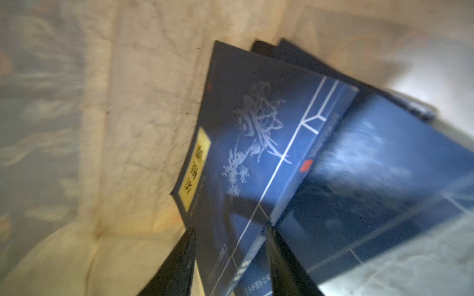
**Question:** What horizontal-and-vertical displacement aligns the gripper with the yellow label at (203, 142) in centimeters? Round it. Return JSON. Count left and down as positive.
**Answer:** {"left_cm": 3, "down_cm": -1}

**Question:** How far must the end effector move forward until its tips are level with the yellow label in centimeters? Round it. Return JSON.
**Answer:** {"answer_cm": 9}

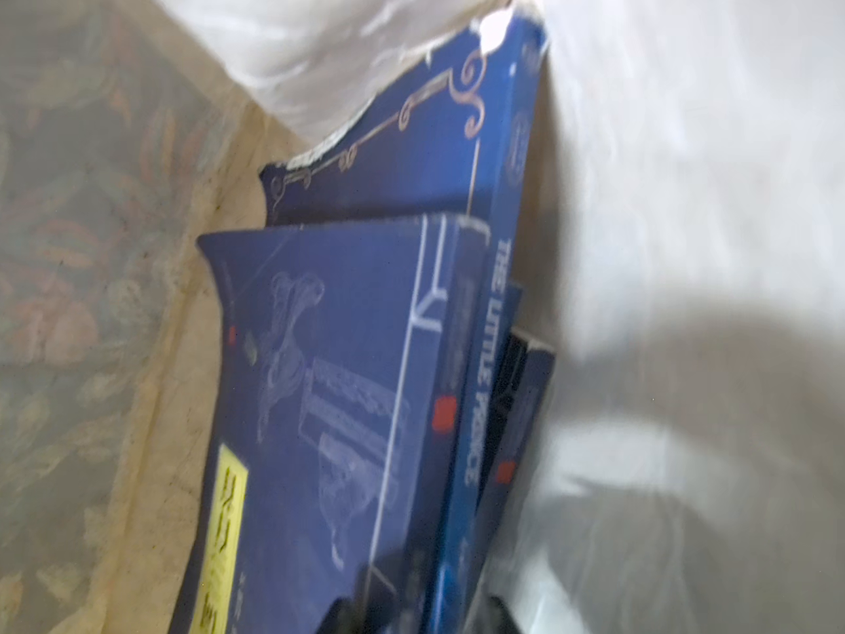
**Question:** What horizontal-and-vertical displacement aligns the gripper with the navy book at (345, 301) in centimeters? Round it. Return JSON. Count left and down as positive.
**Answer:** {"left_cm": 2, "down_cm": -5}

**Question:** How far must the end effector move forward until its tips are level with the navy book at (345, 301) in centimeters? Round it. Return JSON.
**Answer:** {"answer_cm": 5}

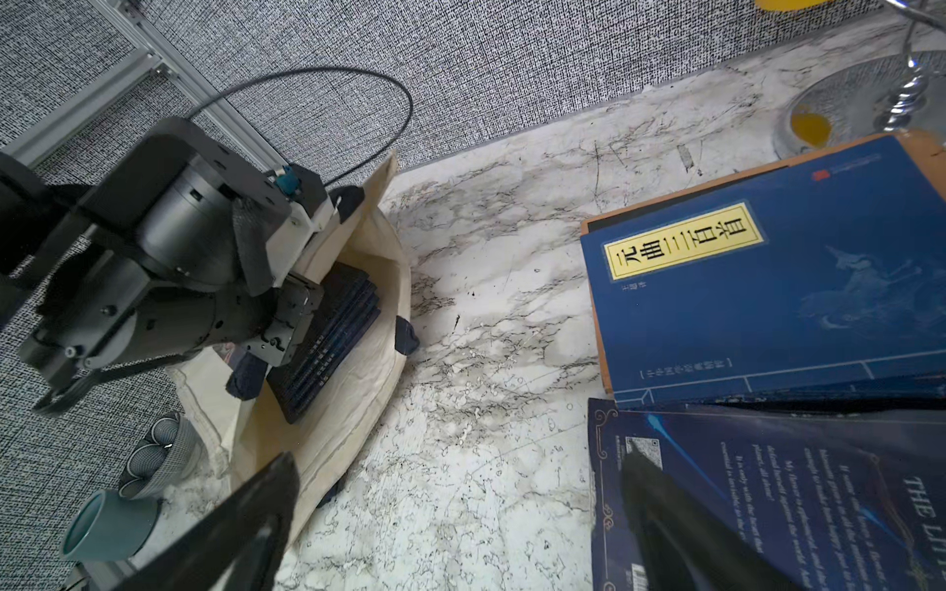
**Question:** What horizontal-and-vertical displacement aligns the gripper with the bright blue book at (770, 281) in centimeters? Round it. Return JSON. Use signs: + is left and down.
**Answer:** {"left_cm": -19, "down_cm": 0}

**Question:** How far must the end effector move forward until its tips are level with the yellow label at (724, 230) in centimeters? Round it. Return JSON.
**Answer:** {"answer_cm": 16}

